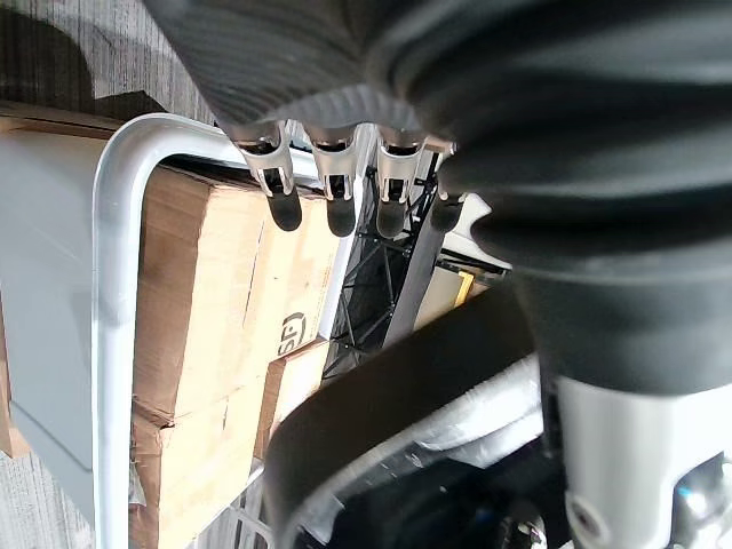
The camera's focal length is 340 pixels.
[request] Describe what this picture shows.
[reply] Several slim metallic robot fingers with dark tips reach from a black ribbed robot hand, with brown cardboard boxes, a curved white frame and a black lattice structure behind them.
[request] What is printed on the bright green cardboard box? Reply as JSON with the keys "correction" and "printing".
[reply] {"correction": "The cardboard box is brown, not bright green.", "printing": "a dark logo with letters, only partly visible"}
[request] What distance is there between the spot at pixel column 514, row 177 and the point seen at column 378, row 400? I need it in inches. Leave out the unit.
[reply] 4.4
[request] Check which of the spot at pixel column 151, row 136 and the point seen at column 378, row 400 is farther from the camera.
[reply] spot at pixel column 151, row 136
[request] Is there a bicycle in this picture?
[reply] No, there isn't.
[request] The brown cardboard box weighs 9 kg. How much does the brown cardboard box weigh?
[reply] 9 kg
